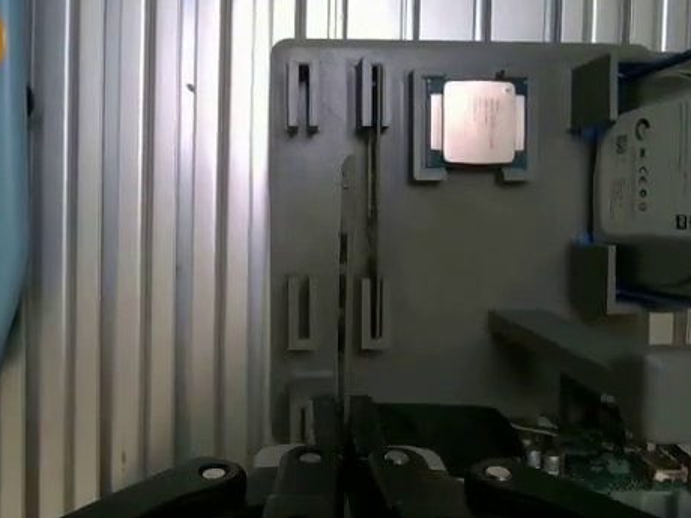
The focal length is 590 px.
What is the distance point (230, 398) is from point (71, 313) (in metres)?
0.098

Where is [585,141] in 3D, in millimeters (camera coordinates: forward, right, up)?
(326, 128, 63)

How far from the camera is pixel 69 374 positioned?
0.310m

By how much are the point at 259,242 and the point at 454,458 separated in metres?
0.145

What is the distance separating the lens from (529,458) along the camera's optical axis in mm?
267

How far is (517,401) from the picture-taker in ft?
1.083

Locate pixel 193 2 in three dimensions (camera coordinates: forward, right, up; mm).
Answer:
(307, -82, 139)

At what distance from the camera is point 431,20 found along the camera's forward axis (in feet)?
1.050

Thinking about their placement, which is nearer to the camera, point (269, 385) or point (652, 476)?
point (652, 476)

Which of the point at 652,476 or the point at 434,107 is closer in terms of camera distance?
the point at 652,476

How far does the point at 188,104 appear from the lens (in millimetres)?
311

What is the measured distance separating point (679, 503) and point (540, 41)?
27.1cm

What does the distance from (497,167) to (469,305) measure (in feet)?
0.245

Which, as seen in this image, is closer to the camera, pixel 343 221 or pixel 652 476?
pixel 652 476

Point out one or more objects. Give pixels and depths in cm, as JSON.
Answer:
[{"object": "green expansion card", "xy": [604, 461], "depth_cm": 27.4}, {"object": "grey parts fixture", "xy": [446, 275], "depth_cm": 32.2}, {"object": "silver processor chip", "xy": [479, 120], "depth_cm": 30.5}, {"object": "ram", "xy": [344, 275], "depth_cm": 30.4}]

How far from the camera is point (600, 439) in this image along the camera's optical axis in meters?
0.292

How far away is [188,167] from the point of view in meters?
0.313

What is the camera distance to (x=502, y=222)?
324 millimetres
